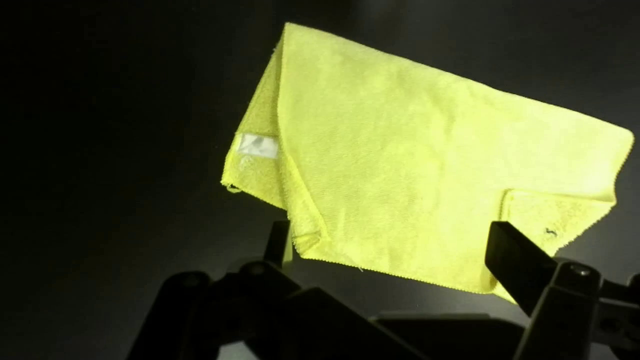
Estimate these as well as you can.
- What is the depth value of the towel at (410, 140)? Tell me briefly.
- 33.4 cm or so.
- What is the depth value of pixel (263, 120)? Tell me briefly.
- 33.0 cm or so.
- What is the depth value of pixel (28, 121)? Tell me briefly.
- 33.4 cm or so.
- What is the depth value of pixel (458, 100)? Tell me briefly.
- 33.3 cm or so.
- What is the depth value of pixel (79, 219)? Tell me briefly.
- 33.8 cm or so.
